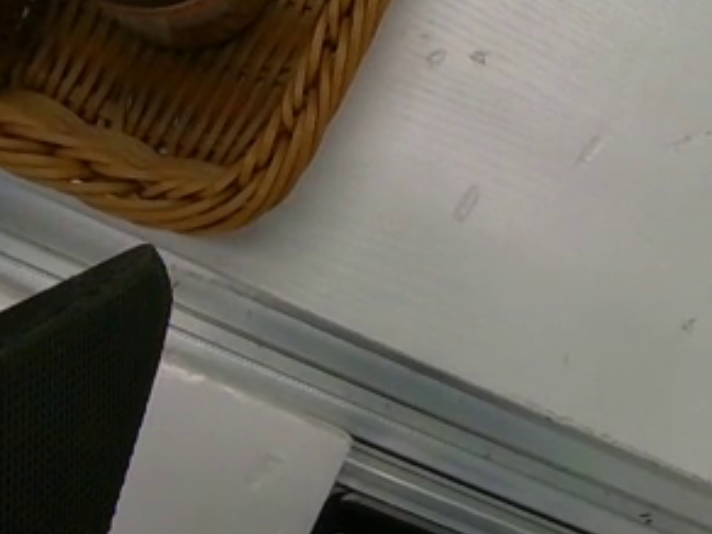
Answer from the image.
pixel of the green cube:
not in the image
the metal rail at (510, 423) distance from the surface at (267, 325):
9 centimeters
